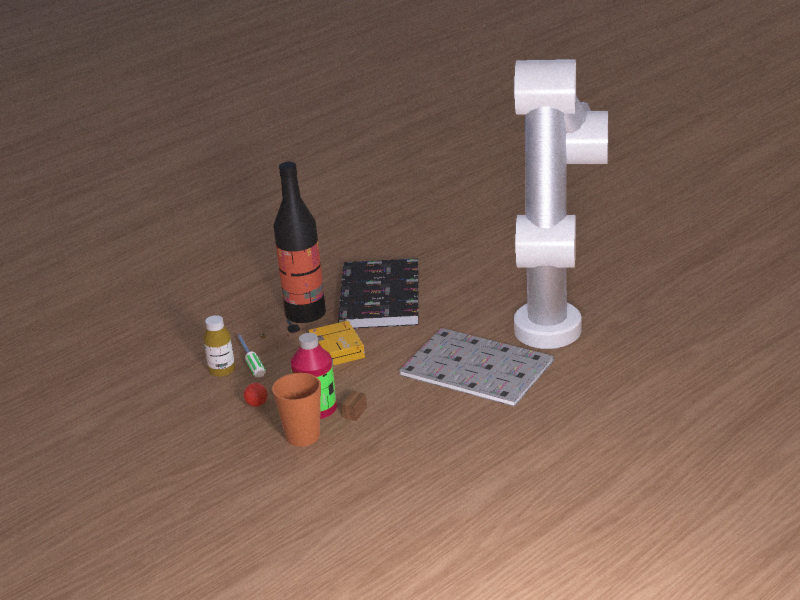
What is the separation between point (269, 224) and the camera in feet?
9.537

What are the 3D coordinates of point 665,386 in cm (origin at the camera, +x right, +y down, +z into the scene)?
(43.8, 14.3, 230.6)

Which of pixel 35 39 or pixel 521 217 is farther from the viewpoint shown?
pixel 35 39

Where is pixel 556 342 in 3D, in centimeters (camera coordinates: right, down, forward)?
(27.1, 7.4, 241.6)

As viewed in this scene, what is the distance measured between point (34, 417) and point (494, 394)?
776mm

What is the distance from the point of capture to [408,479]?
214.1 cm

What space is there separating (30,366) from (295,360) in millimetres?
546

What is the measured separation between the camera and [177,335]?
255.2 cm

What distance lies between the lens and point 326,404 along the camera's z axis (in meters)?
2.287

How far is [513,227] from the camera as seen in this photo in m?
2.820

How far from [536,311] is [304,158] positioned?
3.102ft

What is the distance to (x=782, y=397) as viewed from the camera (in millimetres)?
2256

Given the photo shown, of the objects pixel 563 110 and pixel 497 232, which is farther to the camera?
pixel 497 232

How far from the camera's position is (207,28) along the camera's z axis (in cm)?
398.1

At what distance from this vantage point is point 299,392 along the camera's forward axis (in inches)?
88.61

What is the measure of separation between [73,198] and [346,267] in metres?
0.751

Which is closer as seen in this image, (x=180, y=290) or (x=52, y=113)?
(x=180, y=290)
